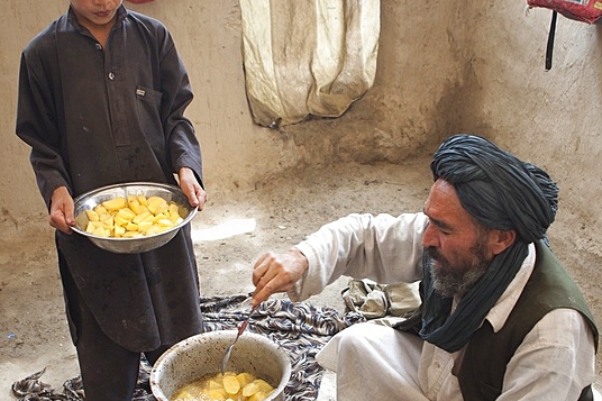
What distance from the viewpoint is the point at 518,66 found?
4414 millimetres

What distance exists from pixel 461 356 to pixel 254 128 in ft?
9.03

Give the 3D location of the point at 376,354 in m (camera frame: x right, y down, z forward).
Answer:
(0.26, 0.52, 2.47)

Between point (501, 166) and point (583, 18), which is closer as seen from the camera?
point (501, 166)

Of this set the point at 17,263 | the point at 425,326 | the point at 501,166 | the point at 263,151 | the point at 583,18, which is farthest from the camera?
the point at 263,151

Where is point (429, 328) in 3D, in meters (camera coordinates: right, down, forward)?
(0.41, 0.41, 2.35)

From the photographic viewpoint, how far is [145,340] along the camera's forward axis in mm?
2608

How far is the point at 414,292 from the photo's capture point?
12.1 feet

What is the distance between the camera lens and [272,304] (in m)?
3.63

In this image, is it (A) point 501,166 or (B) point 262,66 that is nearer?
(A) point 501,166

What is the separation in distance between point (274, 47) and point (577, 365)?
122 inches

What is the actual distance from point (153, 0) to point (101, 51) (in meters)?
1.81

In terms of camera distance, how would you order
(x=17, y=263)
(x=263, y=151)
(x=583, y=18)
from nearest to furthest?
(x=583, y=18) → (x=17, y=263) → (x=263, y=151)

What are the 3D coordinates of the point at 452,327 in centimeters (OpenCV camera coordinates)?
(44, 38, 216)

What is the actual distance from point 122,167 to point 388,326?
1104 millimetres

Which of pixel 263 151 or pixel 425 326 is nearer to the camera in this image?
pixel 425 326

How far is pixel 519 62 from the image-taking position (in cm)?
440

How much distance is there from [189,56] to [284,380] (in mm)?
2786

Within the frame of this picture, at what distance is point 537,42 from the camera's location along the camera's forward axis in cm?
421

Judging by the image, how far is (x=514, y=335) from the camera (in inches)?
80.5

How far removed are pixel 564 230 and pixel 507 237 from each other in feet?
7.04

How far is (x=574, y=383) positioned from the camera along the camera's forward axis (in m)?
2.01

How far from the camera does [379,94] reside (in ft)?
16.6
